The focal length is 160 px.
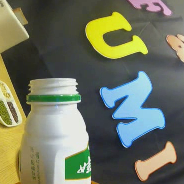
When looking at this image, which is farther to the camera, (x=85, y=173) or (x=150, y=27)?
(x=150, y=27)

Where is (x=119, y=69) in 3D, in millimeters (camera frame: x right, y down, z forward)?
(143, -137, 837)

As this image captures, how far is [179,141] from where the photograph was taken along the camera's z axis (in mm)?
858

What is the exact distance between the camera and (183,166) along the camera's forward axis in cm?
85.0

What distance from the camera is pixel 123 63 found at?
846mm

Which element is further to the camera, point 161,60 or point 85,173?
point 161,60

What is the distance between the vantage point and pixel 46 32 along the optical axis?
797 millimetres

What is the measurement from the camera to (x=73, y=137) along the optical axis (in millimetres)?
96

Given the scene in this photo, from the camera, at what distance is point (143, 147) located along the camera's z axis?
812 mm

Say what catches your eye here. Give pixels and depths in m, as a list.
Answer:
- small white dish (4, 101): 0.395 m
- white plastic bottle (55, 159): 0.087 m

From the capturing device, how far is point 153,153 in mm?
818

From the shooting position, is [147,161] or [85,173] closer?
[85,173]

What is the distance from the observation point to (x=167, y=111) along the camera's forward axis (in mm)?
861

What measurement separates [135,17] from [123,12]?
0.08 metres

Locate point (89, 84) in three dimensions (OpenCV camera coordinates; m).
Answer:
(-0.010, -0.044, 0.799)

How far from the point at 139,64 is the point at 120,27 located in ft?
0.89

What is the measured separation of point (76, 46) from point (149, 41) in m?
0.44

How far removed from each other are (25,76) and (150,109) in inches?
26.38
